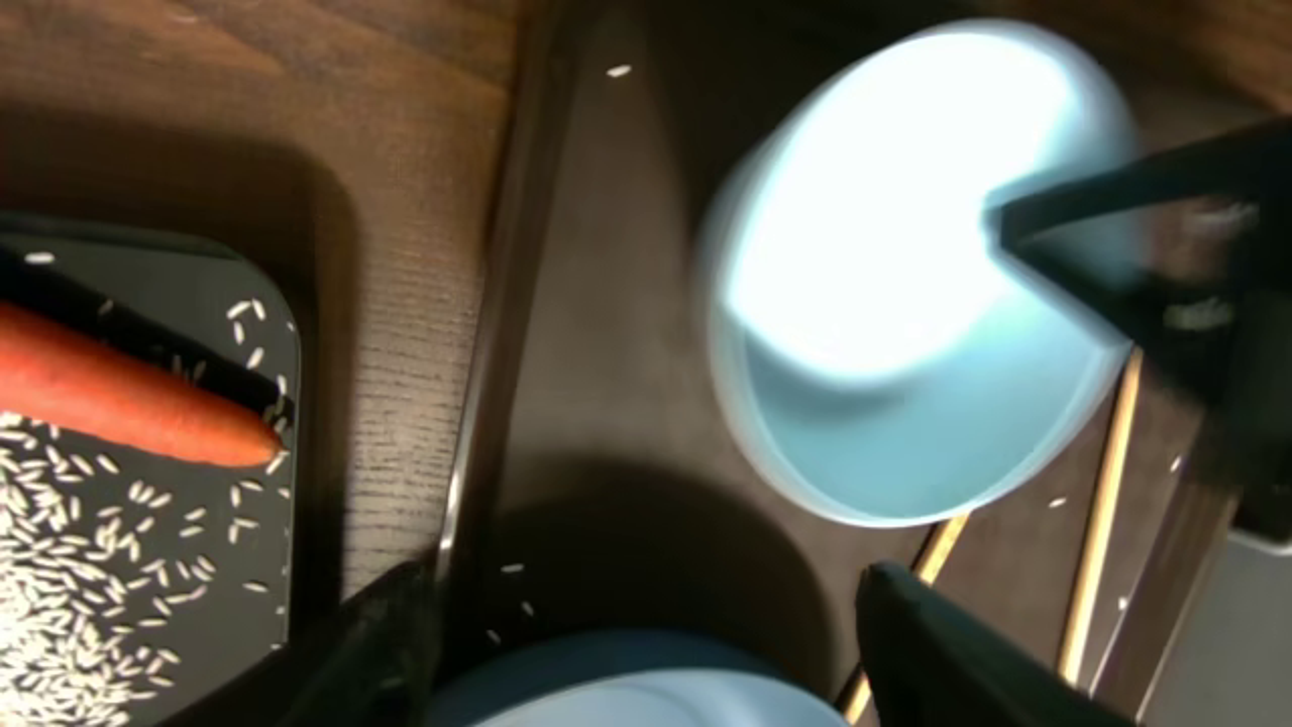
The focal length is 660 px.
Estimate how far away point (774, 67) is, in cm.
19.9
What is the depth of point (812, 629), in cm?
25.0
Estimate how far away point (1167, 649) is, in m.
0.275
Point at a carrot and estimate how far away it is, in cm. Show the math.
Location: (73, 384)
Edges: (112, 442), (144, 363)
Apparent size = √((144 − 112)² + (442 − 363)²) = 85 px
Actual size ≈ 2.2 cm
Depth = focal length × actual size / apparent size = 660 × 2.2 / 85 = 17.1 cm
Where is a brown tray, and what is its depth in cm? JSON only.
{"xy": [608, 495], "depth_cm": 22.0}
